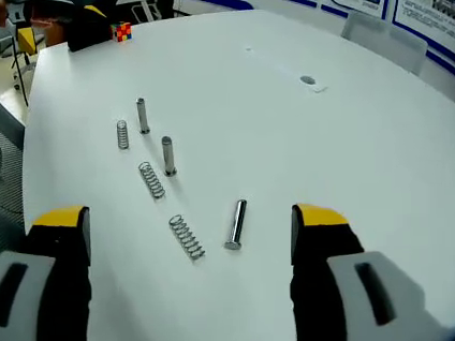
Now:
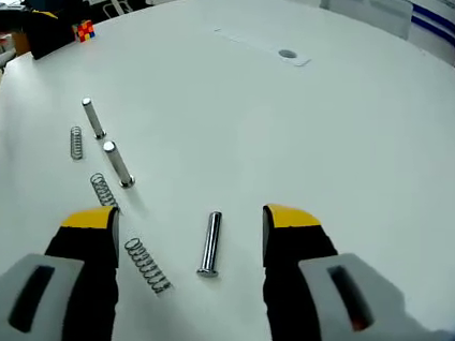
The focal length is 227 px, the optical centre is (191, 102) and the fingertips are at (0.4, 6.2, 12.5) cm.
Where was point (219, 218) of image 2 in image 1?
[244, 205]
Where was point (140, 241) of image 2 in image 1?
[181, 218]
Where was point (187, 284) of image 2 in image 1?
[216, 254]
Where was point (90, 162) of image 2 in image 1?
[136, 152]
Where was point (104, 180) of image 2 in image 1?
[151, 168]
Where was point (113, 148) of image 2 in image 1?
[169, 142]
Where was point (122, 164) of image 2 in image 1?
[171, 156]
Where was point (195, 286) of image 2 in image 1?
[223, 256]
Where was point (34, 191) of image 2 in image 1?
[80, 173]
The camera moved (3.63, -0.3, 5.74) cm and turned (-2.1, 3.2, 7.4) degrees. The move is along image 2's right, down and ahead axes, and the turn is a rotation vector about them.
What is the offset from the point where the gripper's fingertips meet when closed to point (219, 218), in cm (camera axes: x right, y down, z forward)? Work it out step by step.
Same point in image 1: (244, 205)
Lens distortion: large, but it has little effect on this depth
Without the rotation = (244, 205) rotated by (2.1, -3.2, -7.4) degrees = (242, 187)
Shift in y = 187 - 218 = -31 px
Pixels from centre = 187 - 102 = 85 px
Depth = (focal length · move down - pixels from centre · move ahead) / shift = (227 · (-0.3) - 85 · 5.74) / (-31) = (-68.1 - 487.9) / (-31) = -556 / (-31) = 17.9 cm
Right of the camera ≈ 2.5 cm
Down from the camera ≈ 10.2 cm
Offset = (right, down, depth) - fingertips = (2.5, 10.2, 17.9) - (0.4, 6.2, 12.5) = (2.1, 4.0, 5.4) cm
Between the fingers? no
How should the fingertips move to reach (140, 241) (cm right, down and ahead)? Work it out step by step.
Same point in image 1: (181, 218)
Lens distortion: too large to triangulate
Estimated depth ≈ 16.9 cm
Right of the camera ≈ -4.5 cm
Down from the camera ≈ 12.3 cm
Offset = (right, down, depth) - fingertips = (-4.5, 12.3, 16.9) - (0.4, 6.2, 12.5) = (-4.9, 6.1, 4.4) cm
Between the fingers? no
